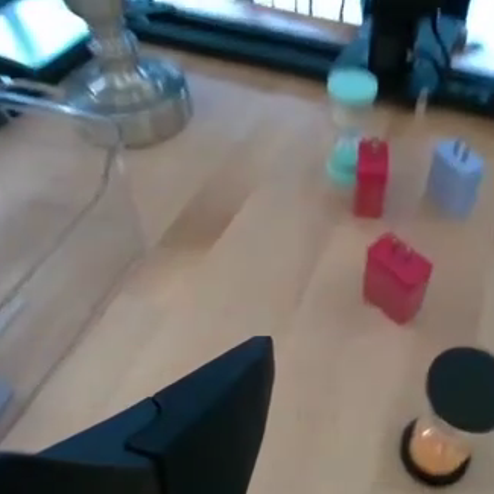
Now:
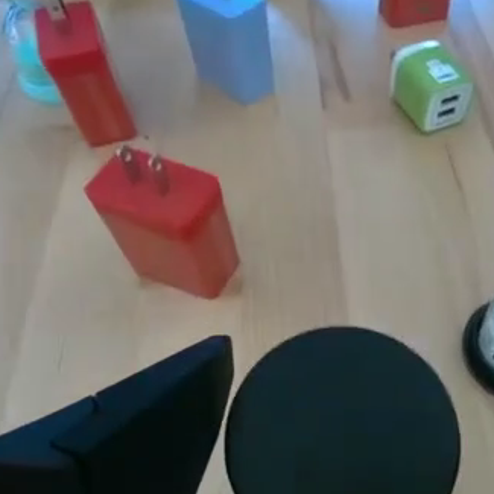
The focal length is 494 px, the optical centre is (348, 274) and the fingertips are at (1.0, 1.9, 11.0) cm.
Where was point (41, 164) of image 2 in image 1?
[325, 217]
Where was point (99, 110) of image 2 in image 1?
[371, 201]
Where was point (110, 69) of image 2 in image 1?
[387, 183]
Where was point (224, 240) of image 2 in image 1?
[421, 297]
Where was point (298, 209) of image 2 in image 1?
[462, 293]
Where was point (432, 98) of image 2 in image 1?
out of view
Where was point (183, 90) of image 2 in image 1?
[414, 198]
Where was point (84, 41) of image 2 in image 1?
[380, 168]
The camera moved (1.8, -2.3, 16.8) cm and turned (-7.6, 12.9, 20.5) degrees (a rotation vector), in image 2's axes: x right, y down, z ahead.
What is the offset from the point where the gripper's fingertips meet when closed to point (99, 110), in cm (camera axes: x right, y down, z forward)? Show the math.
In image 1: (371, 201)
Lens distortion: small
With the camera's turn undone = (371, 201) rotated by (7.6, -12.9, -20.5) degrees = (219, 148)
Disparity in x = 219 - 99 = 120 px
Pixels from centre = 219 - 348 = -129 px
Depth = (focal length * move right - pixels from centre * move ahead) / disparity = (494 * 1.8 - (-129) * 16.8) / 120 = (889.2 - (-2167.2)) / 120 = 3056.4 / 120 = 25.5 cm
Right of the camera ≈ -13.0 cm
Down from the camera ≈ -8.6 cm
From the fingertips = (right, down, depth) - fingertips = (-13.0, -8.6, 25.5) - (1.0, 1.9, 11.0) = (-14.0, -10.5, 14.5) cm
Between the fingers? no
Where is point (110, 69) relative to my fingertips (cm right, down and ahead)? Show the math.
In image 1: (387, 183)
Lens distortion: small
With the camera's turn undone = (387, 183) rotated by (7.6, -12.9, -20.5) degrees = (228, 124)
Disparity in x = 228 - 110 = 118 px
Pixels from centre = 228 - 348 = -120 px
Depth = (focal length * move right - pixels from centre * move ahead) / disparity = (494 * 1.8 - (-120) * 16.8) / 118 = (889.2 - (-2016)) / 118 = 2905.2 / 118 = 24.6 cm
Right of the camera ≈ -12.0 cm
Down from the camera ≈ -10.4 cm
From the fingertips = (right, down, depth) - fingertips = (-12.0, -10.4, 24.6) - (1.0, 1.9, 11.0) = (-13.0, -12.3, 13.6) cm
Between the fingers? no
